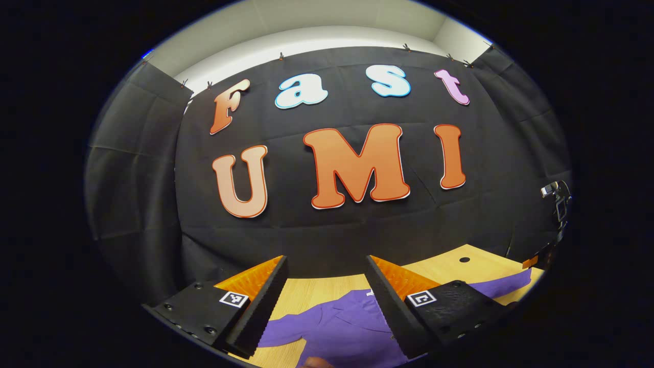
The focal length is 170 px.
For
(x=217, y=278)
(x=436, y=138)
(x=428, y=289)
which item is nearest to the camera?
(x=428, y=289)

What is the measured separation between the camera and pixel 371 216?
555mm

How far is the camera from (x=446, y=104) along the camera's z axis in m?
0.43

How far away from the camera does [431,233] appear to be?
20.45 inches

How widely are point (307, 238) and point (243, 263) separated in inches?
15.31

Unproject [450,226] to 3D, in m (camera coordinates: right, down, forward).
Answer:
(0.491, 0.174, 0.487)

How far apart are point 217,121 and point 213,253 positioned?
2.470 feet

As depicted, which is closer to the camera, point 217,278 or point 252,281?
point 252,281

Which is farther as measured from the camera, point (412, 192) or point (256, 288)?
point (412, 192)

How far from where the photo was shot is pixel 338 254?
588 millimetres

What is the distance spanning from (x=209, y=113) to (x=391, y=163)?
0.89 m

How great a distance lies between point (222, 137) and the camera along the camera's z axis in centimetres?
60.0

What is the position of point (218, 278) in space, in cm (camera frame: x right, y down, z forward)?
(-60.0, 58.3, 63.5)

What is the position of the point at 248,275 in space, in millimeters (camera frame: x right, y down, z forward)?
(-56, 73, 93)

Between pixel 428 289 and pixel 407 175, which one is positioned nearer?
pixel 428 289

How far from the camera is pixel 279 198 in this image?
1.929 ft

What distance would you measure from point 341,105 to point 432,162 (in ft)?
1.30

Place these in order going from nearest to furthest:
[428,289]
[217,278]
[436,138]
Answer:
[428,289], [436,138], [217,278]

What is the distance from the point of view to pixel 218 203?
0.62 m

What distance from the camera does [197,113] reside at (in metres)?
0.61

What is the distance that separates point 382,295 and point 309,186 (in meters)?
0.50

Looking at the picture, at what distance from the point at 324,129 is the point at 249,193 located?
1.314 feet

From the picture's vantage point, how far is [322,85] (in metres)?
0.52
